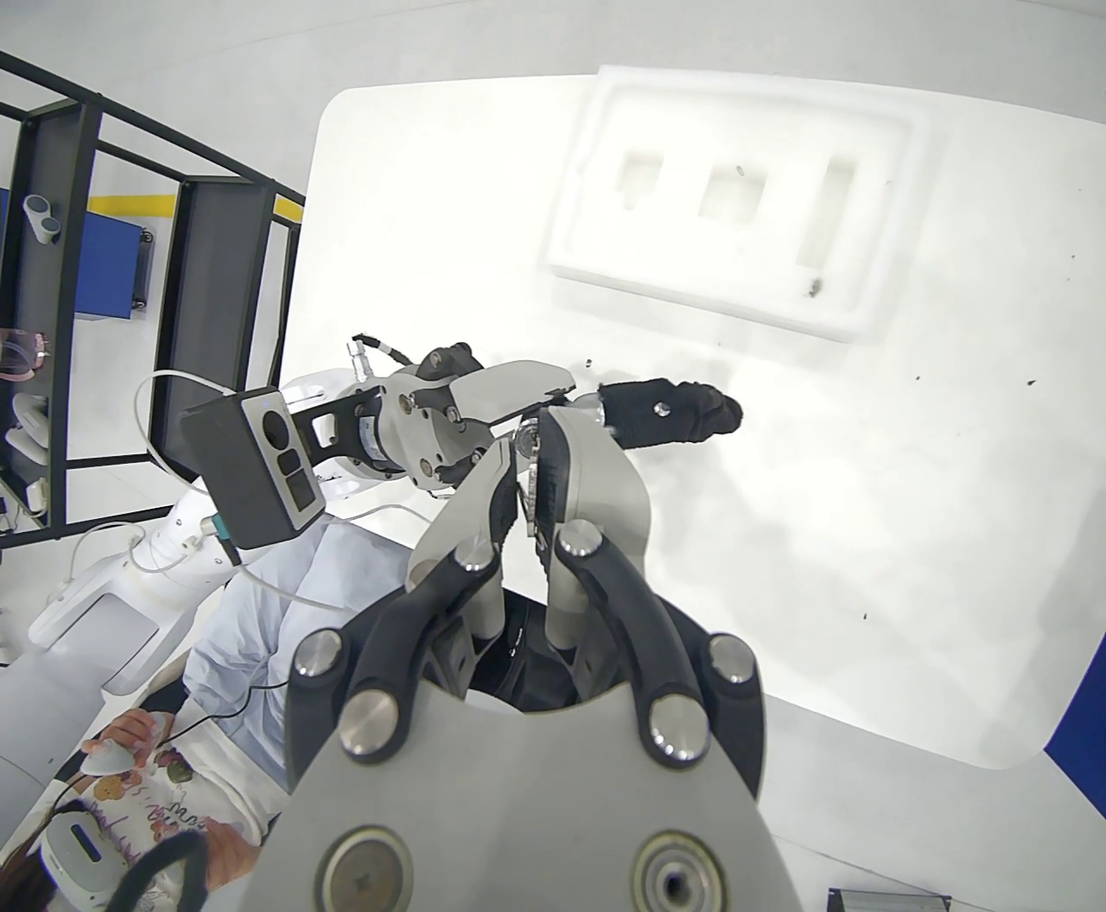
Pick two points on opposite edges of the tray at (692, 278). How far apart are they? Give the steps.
Real size ≈ 32.0 cm
Edges: (572, 146), (908, 224)
Size in the image = √((908 − 572)² + (224 − 146)²) = 345 px
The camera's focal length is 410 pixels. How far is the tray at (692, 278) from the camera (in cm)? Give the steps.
Distance from the camera = focal length × real size / size in the image = 410 × 32.0 / 345 = 38.0 cm
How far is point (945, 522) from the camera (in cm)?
35.0
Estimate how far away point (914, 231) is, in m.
0.345
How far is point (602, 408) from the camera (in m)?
0.189
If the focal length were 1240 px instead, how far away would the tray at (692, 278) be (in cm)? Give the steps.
Distance from the camera = focal length × real size / size in the image = 1240 × 32.0 / 345 = 115.0 cm
